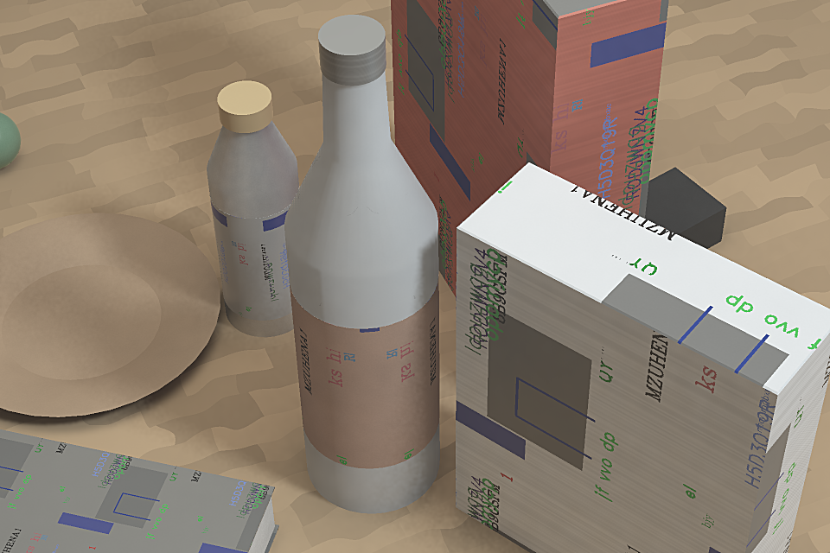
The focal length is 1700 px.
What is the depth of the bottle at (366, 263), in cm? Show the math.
True size ≈ 7.4 cm
Edges: (287, 265), (437, 263)
Size in pixels = √((437 - 287)² + (265 - 263)²) = 150 px
Depth = focal length · true size / size in pixels = 1700 · 7.4 / 150 = 83.9 cm
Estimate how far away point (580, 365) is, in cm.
79.6
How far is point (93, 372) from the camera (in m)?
1.016
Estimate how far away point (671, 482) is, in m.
0.804
